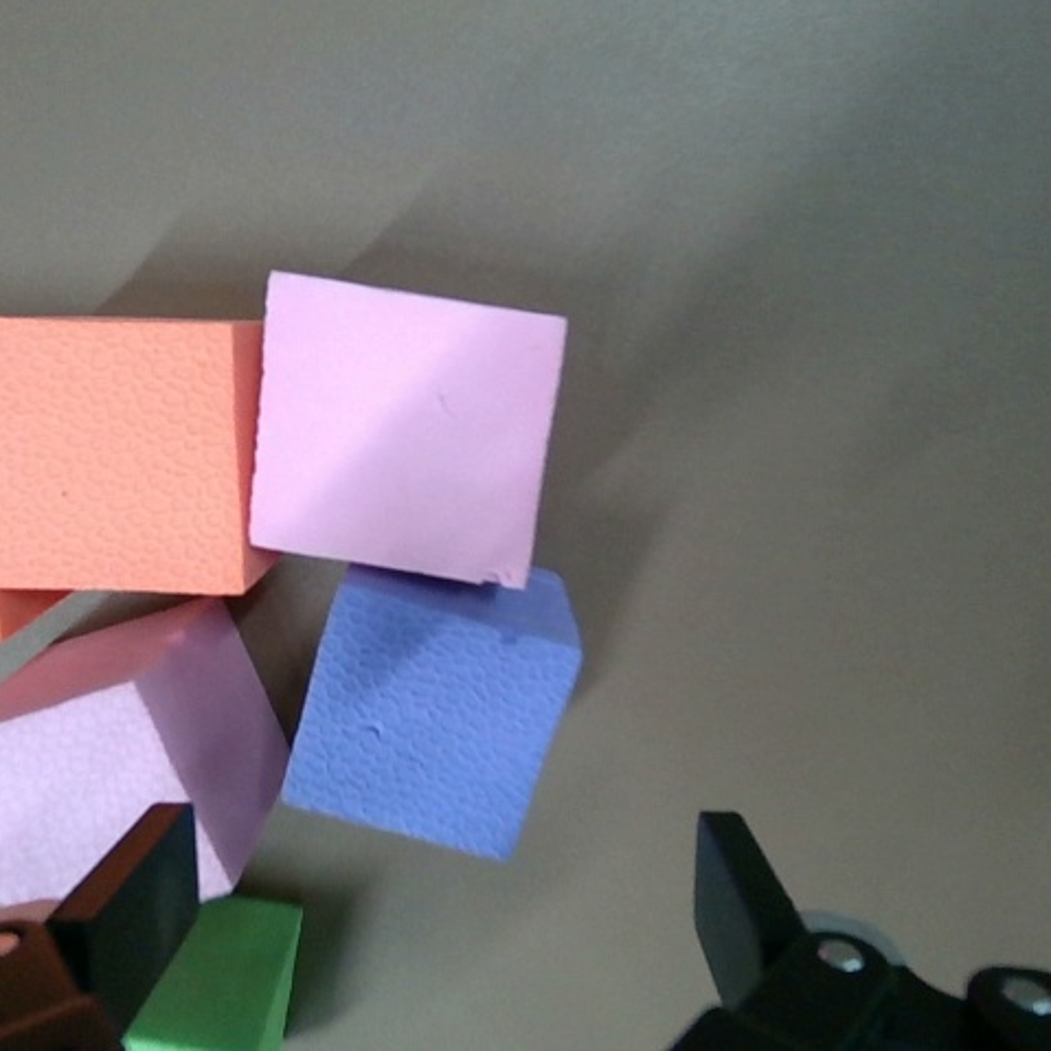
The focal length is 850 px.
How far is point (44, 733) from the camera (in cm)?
20.0
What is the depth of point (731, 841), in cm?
13.7
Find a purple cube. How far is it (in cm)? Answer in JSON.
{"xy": [433, 712], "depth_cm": 20.2}
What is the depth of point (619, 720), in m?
0.268
